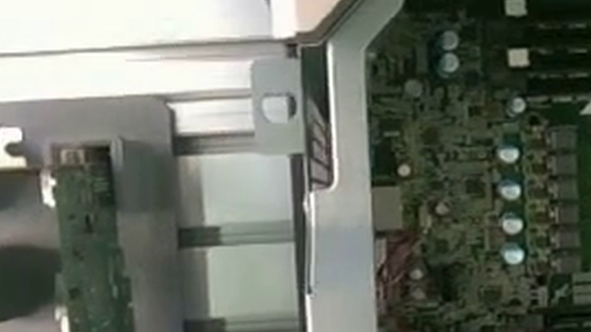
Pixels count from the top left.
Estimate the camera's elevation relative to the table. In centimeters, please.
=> 37.5 centimetres
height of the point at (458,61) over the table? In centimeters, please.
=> 1.9 centimetres
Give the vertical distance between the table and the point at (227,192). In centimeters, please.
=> 0.0 centimetres
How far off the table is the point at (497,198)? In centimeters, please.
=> 1.7 centimetres
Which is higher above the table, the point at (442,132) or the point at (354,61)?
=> the point at (354,61)
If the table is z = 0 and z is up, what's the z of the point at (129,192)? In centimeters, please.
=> 3.7 centimetres
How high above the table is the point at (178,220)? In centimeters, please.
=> 0.0 centimetres
